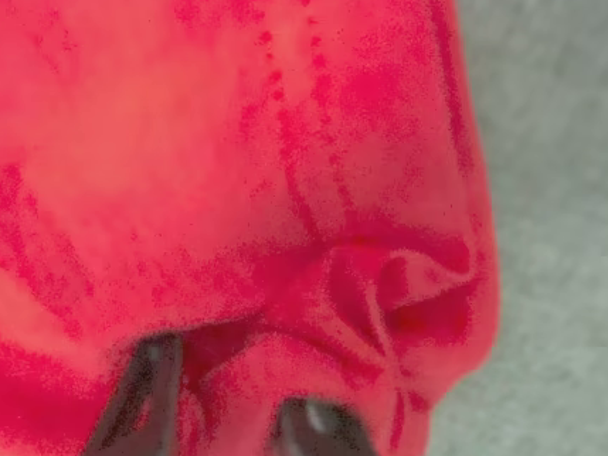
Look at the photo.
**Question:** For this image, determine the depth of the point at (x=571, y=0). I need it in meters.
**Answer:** 0.086

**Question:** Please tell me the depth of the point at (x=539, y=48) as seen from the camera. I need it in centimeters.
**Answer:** 8.9

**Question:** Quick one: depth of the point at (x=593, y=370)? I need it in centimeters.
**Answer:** 10.2

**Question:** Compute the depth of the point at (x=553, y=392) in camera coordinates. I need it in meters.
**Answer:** 0.105

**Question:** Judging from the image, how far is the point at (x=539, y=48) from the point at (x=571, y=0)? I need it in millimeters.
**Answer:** 6

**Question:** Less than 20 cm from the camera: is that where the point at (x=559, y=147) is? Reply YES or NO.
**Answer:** YES

